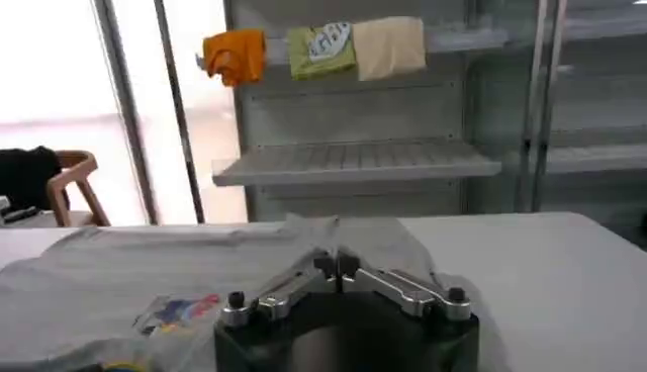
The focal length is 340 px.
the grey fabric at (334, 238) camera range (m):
0.48
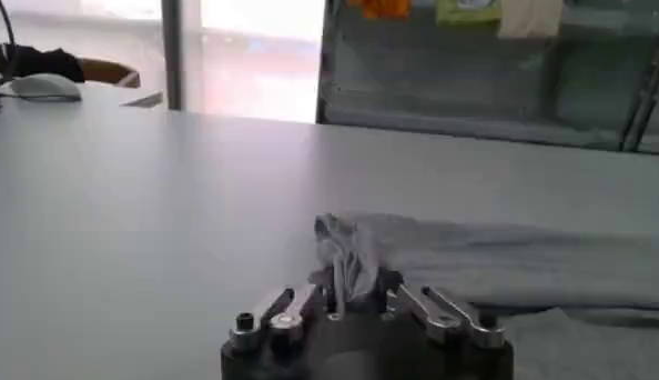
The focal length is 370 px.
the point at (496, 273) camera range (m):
0.25
